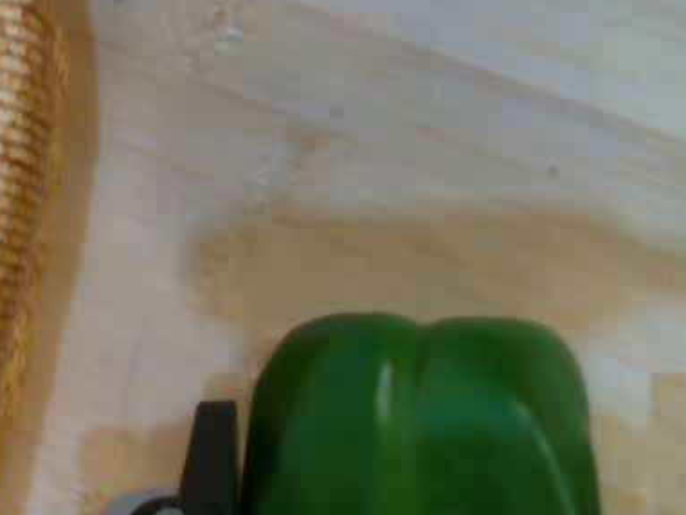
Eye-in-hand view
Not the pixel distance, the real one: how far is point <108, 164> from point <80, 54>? The direct distance between point <108, 164> and point <80, 54> works out to 1.1 inches.
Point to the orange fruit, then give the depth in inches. I don't see any orange fruit in this image.
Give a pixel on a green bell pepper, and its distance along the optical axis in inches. <418, 452>, 7.1 inches
